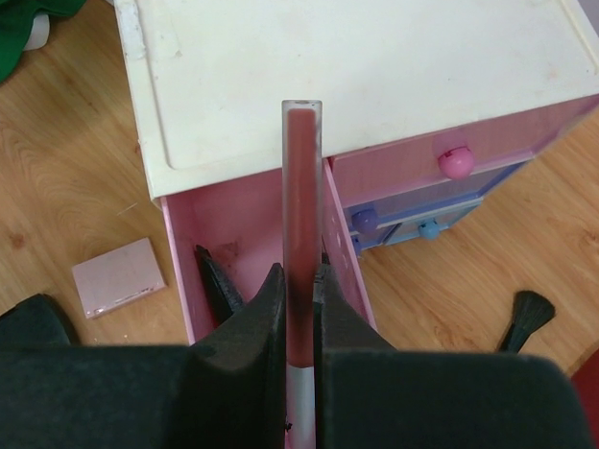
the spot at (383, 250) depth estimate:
411 mm.
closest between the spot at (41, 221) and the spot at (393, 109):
The spot at (393, 109).
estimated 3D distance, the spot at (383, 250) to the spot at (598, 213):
243 mm.
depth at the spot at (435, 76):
189 mm.
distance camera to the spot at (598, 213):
426 mm.
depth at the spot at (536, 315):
382 mm.
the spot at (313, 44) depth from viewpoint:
194 mm.
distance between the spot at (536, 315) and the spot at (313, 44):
337 mm.
